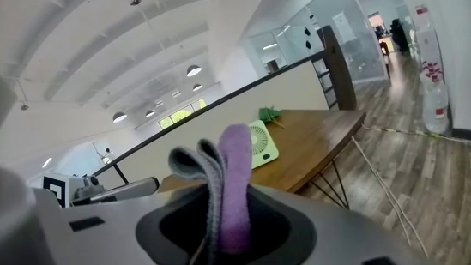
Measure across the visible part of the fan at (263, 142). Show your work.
True size ≈ 15.8 cm
Endpoints: (262, 122), (265, 163)
Apparent size = √((265 - 262)² + (163 - 122)²) = 41 px
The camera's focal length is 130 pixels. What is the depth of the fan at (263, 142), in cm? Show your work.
Distance from the camera = focal length × true size / apparent size = 130 × 15.8 / 41 = 50.1 cm
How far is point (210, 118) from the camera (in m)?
0.833
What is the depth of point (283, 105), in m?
0.953
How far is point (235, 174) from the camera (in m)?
0.094
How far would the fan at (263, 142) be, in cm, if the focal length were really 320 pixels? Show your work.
Distance from the camera = focal length × true size / apparent size = 320 × 15.8 / 41 = 123.3 cm
